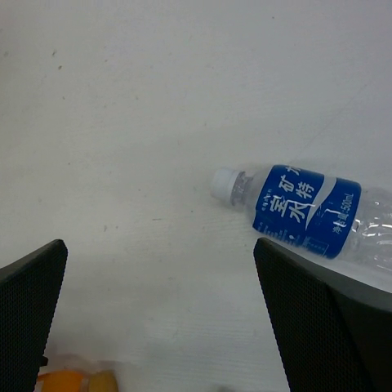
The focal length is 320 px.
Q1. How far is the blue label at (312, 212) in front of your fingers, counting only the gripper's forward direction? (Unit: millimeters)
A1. 64 millimeters

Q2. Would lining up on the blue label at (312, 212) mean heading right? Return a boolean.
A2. True

